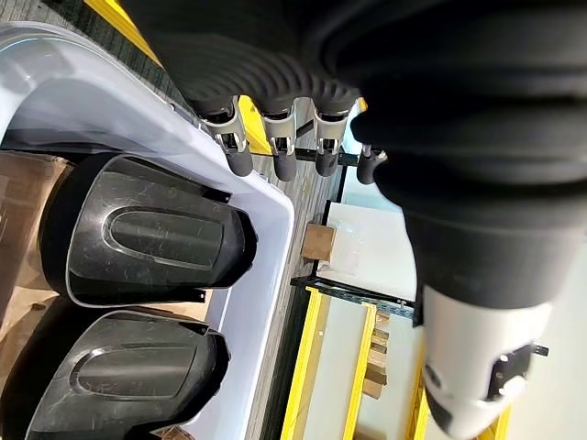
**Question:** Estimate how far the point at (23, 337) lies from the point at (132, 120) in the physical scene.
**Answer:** 8.2 in

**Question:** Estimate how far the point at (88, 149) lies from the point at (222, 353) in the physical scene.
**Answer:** 12.3 in

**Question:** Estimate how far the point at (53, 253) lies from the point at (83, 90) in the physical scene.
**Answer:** 5.3 in

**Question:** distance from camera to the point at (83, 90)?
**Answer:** 7.0 in

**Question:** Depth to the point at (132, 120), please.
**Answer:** 8.7 in

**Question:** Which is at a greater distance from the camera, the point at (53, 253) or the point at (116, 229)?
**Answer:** the point at (116, 229)

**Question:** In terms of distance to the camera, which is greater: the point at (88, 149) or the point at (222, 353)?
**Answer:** the point at (222, 353)

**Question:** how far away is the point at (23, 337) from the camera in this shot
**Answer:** 9.6 in

